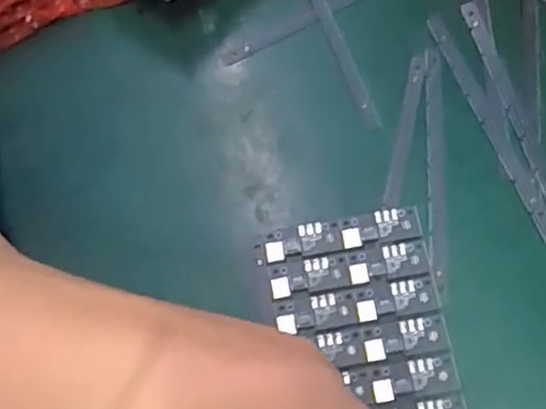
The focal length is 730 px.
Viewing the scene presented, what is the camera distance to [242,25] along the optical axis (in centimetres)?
27.4

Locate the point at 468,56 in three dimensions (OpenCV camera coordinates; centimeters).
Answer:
(7.1, -5.4, 25.9)

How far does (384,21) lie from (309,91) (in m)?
0.040

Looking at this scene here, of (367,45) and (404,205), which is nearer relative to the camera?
(404,205)

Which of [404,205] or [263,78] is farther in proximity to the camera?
[263,78]

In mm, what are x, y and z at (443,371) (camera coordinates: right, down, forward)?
(51, 50, 215)

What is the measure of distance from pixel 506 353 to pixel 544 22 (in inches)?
4.94

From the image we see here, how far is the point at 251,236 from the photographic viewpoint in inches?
9.42

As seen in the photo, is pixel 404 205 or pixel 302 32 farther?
pixel 302 32

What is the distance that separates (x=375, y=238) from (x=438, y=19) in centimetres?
8.9

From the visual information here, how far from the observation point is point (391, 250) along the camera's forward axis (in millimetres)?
229

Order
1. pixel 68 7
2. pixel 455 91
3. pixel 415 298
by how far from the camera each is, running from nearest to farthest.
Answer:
pixel 415 298 → pixel 455 91 → pixel 68 7

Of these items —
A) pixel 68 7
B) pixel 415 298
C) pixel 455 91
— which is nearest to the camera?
pixel 415 298

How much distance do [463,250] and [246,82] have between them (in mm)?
98

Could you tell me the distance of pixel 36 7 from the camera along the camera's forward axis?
0.274 metres

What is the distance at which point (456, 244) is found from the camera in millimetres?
231

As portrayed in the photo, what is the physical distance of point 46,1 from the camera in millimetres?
274

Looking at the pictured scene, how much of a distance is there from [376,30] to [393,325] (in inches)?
4.29

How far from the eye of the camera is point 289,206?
24.2cm

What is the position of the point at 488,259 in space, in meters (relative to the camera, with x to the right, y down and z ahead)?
(0.068, 0.017, 0.227)

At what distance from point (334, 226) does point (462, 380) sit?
0.201 ft

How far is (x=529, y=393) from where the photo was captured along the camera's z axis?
0.211 metres

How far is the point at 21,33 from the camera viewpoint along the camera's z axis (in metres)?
0.277
